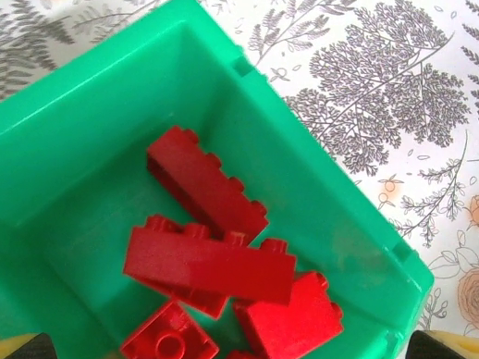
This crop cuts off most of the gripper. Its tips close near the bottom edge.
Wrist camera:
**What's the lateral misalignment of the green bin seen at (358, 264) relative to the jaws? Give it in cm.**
Right by 5.3 centimeters.

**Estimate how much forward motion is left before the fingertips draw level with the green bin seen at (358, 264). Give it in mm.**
About 55 millimeters.

